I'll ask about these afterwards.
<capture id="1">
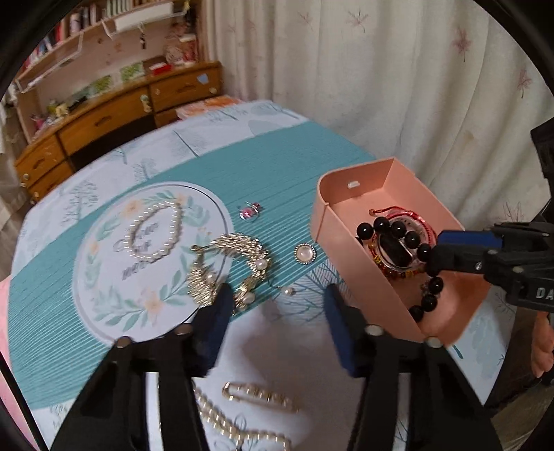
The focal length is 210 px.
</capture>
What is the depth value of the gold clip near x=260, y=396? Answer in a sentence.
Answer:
Looking through the camera, the gold clip near x=260, y=396 is about 11.6 centimeters away.
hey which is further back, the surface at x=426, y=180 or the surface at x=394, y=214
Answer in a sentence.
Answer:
For the surface at x=426, y=180 versus the surface at x=394, y=214, the deeper object is the surface at x=426, y=180.
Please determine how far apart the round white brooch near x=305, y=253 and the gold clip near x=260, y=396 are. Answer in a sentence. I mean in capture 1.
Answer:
The round white brooch near x=305, y=253 and the gold clip near x=260, y=396 sit about 12.3 centimeters from each other.
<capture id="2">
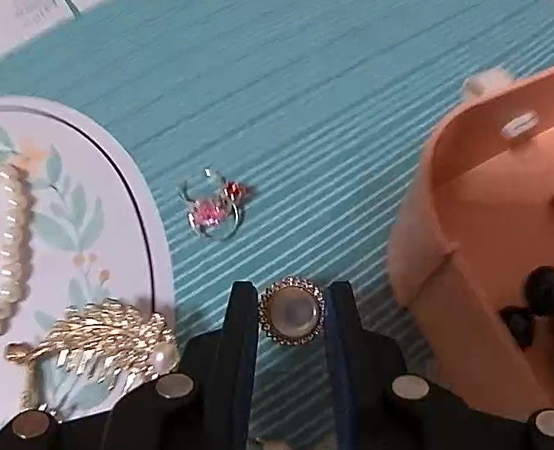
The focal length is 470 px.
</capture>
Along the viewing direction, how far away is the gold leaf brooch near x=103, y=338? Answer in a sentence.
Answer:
The camera is separated from the gold leaf brooch near x=103, y=338 by 13.8 centimeters.
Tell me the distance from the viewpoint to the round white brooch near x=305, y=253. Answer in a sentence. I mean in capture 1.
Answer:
The camera depth at the round white brooch near x=305, y=253 is 18.5 centimeters.
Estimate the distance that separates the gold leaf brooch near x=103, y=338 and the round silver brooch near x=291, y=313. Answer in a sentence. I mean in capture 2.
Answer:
The Euclidean distance from the gold leaf brooch near x=103, y=338 to the round silver brooch near x=291, y=313 measures 6.0 centimeters.
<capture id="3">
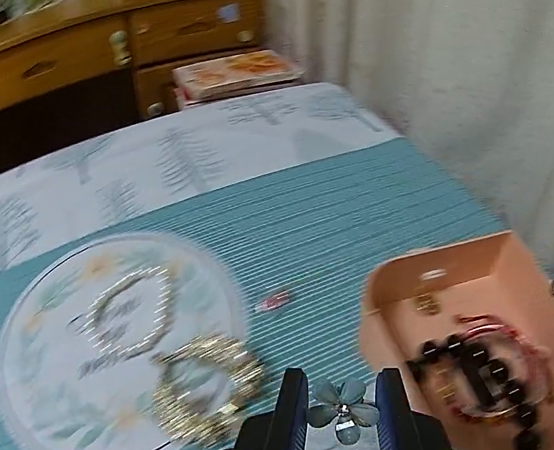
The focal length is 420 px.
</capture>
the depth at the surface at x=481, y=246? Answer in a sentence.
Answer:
Looking through the camera, the surface at x=481, y=246 is about 26.7 centimeters away.
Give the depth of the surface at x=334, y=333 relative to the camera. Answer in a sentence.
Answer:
Along the camera's viewing axis, the surface at x=334, y=333 is 27.0 centimeters out.
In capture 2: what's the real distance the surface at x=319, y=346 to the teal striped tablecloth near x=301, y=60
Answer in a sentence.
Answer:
The estimated distance from the teal striped tablecloth near x=301, y=60 to the surface at x=319, y=346 is 12.2 centimeters.
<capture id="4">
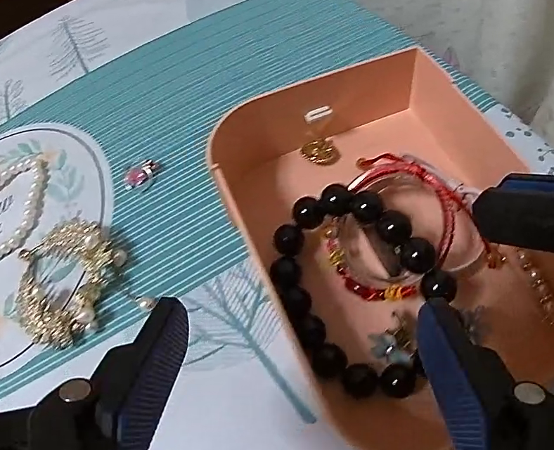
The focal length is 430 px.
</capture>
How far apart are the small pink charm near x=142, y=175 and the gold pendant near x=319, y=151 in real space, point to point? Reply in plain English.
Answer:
Straight-line distance, the small pink charm near x=142, y=175 to the gold pendant near x=319, y=151: 10.6 centimeters.
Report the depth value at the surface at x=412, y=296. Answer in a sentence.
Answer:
The depth of the surface at x=412, y=296 is 19.1 centimeters.
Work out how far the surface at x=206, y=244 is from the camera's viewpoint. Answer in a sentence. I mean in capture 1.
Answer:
Measured from the camera, the surface at x=206, y=244 is 19.2 centimeters away.
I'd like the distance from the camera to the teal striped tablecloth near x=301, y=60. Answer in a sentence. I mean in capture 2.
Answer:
The picture puts the teal striped tablecloth near x=301, y=60 at a depth of 19.6 centimeters.
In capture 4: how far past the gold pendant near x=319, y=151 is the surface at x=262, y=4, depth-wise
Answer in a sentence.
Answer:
Measured from the camera, the surface at x=262, y=4 sits behind the gold pendant near x=319, y=151 by 10.9 centimeters.
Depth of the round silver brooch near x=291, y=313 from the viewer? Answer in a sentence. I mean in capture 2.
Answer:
Judging by eye, the round silver brooch near x=291, y=313 is 12.8 centimeters from the camera.
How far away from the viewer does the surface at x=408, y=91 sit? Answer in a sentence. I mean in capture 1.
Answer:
Along the camera's viewing axis, the surface at x=408, y=91 is 27.3 centimeters out.
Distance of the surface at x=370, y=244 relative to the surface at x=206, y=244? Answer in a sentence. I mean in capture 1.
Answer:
The distance from the surface at x=206, y=244 to the surface at x=370, y=244 is 15.1 centimeters.
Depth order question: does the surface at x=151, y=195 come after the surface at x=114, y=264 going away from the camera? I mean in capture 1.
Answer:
yep
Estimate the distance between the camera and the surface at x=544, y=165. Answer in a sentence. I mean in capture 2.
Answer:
The estimated depth of the surface at x=544, y=165 from the camera is 16.7 centimeters.
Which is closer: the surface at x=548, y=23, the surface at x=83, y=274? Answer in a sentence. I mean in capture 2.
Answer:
The surface at x=548, y=23 and the surface at x=83, y=274 differ in depth, and the closer of them is the surface at x=83, y=274.
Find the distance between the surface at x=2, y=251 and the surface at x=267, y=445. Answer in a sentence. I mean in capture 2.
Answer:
The actual distance between the surface at x=2, y=251 and the surface at x=267, y=445 is close to 11.9 centimeters.
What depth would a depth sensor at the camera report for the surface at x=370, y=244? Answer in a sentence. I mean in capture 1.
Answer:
The picture puts the surface at x=370, y=244 at a depth of 17.8 centimeters.
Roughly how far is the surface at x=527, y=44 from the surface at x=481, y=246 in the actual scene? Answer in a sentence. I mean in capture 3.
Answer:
The 3D distance between the surface at x=527, y=44 and the surface at x=481, y=246 comes to 27.0 centimeters.
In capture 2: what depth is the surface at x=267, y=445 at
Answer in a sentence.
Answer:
Judging by eye, the surface at x=267, y=445 is 13.0 centimeters from the camera.
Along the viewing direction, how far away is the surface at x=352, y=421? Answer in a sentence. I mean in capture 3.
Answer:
The surface at x=352, y=421 has a depth from the camera of 11.7 centimeters.
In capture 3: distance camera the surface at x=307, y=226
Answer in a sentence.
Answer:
The surface at x=307, y=226 is at a depth of 34.9 centimeters.
